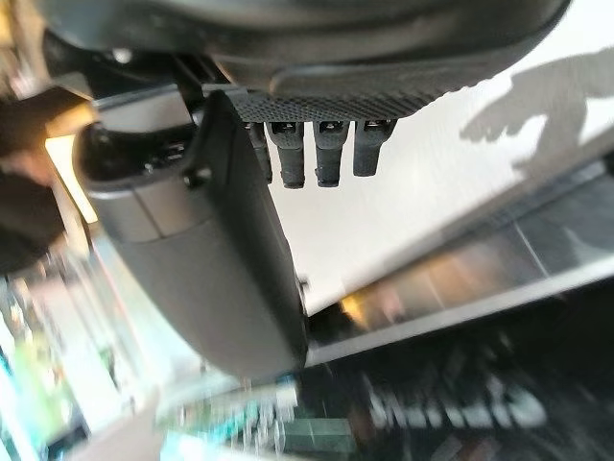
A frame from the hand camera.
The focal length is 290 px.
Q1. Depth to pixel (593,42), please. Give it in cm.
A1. 13.9 cm

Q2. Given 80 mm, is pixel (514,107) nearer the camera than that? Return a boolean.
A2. false

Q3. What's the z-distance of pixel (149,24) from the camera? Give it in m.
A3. 0.041 m

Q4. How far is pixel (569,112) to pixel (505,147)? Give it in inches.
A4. 1.2 in

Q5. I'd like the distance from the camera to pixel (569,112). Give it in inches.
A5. 5.7 in

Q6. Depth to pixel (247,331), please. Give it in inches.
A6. 3.0 in

